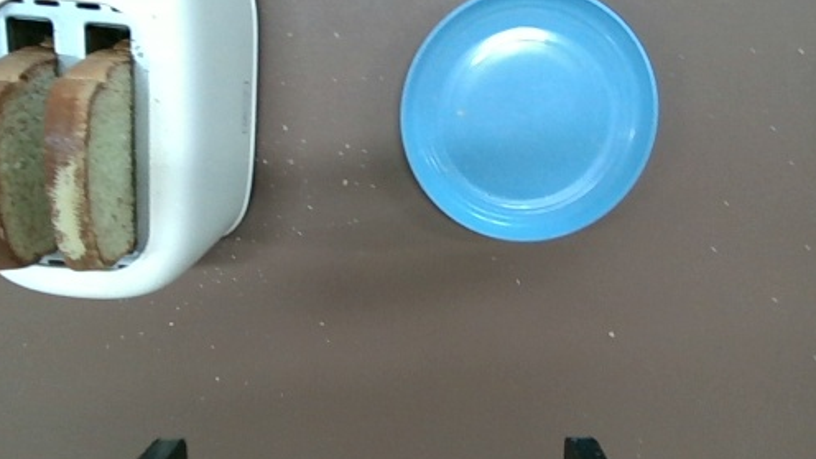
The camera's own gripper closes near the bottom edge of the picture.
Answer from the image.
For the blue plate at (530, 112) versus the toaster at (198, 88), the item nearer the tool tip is the toaster.
